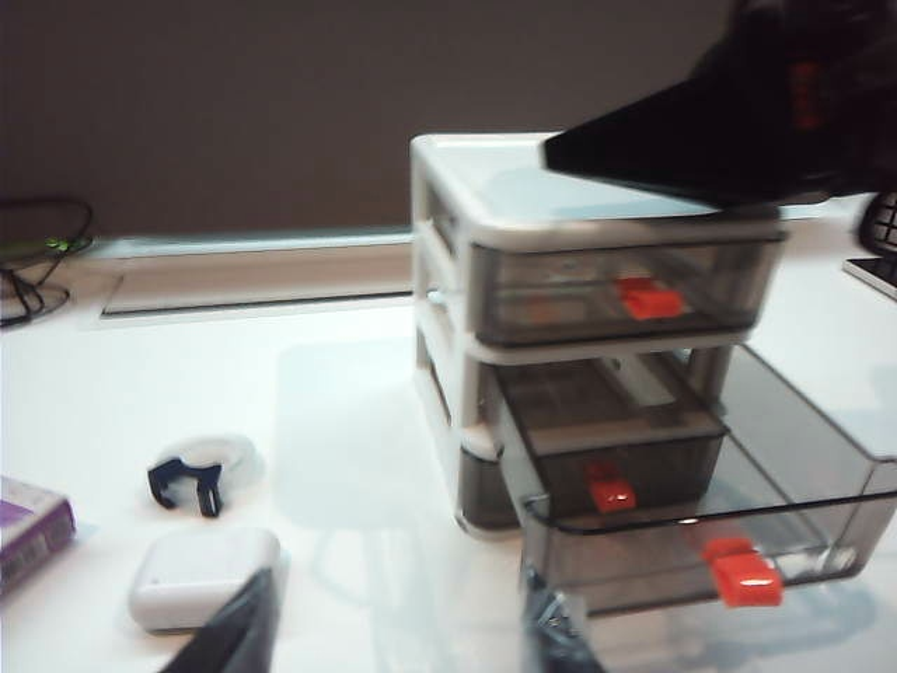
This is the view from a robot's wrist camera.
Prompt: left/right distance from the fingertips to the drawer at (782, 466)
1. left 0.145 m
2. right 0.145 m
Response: 2

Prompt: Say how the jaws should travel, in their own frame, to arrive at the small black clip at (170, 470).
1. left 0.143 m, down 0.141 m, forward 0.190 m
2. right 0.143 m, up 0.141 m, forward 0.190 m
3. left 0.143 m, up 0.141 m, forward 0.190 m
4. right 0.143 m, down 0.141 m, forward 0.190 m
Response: 1

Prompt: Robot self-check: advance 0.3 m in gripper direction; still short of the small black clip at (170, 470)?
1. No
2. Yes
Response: 1

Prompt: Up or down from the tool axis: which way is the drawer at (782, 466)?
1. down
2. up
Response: 1

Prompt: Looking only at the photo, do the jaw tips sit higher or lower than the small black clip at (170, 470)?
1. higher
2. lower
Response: 2

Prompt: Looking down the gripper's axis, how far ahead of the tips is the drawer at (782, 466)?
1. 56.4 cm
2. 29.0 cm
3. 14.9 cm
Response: 3

